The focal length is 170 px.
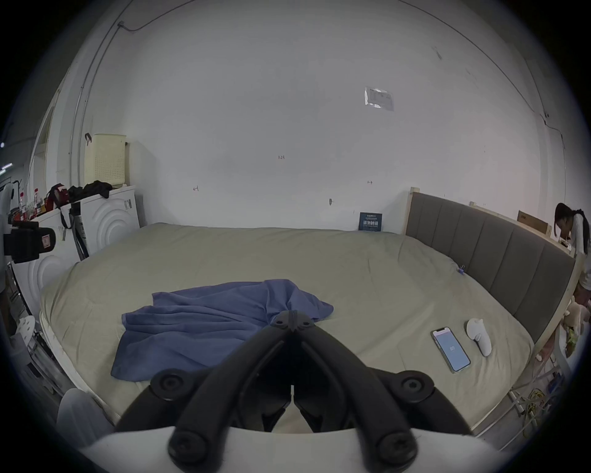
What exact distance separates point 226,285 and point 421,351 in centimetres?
56.0

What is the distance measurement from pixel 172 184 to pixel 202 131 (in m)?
0.47

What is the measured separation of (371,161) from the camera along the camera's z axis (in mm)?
1050

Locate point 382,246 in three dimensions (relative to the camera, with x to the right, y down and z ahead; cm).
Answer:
(46.1, 5.1, 85.3)

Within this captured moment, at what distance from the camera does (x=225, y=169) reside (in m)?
1.08

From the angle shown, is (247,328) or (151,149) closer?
(247,328)

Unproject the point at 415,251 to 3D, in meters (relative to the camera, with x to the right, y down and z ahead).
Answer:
(0.626, 0.076, 0.777)

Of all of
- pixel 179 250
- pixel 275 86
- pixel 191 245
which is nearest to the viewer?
pixel 179 250

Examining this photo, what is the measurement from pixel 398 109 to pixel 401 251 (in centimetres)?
101.9

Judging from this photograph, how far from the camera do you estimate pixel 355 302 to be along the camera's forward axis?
470mm

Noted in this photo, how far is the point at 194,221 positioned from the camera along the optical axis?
1.21 metres

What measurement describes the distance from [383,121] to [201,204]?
1438mm

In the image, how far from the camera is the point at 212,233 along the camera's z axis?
971 mm

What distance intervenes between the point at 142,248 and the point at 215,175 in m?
0.69

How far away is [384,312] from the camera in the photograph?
0.42m

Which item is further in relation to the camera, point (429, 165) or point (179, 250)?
point (429, 165)

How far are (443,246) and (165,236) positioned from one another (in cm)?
157.3

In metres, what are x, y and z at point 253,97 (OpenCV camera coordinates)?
(-0.284, -0.937, 0.916)

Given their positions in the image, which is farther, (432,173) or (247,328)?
(432,173)

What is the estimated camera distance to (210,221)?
47.55 inches

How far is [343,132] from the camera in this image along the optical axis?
99.5 cm

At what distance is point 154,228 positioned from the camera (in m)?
1.01

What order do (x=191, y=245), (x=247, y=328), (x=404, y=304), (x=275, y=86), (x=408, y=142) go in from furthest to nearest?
(x=408, y=142), (x=275, y=86), (x=191, y=245), (x=404, y=304), (x=247, y=328)
